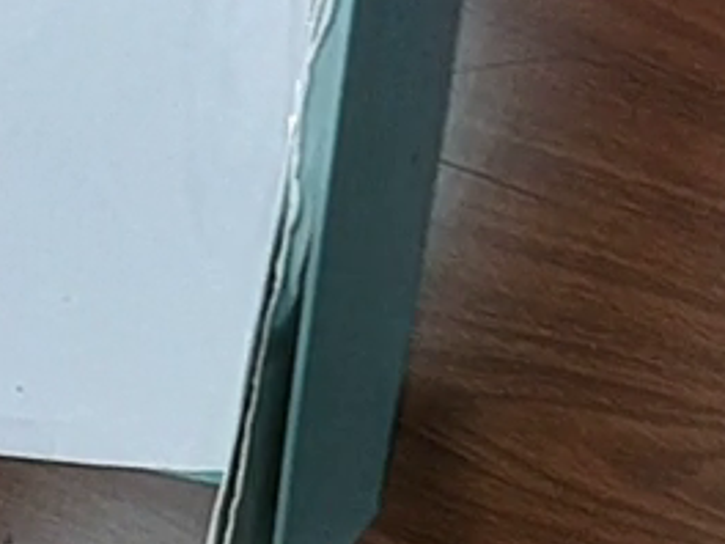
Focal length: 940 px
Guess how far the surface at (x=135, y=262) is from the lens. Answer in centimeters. Maybe 31cm.
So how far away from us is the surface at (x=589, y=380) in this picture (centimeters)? 32cm from the camera.
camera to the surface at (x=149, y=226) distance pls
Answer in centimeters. 31cm.
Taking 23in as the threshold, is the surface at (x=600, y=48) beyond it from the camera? no
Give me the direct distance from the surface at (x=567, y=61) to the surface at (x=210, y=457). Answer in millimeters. ~183mm
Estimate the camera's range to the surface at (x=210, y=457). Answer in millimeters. Approximately 313mm.
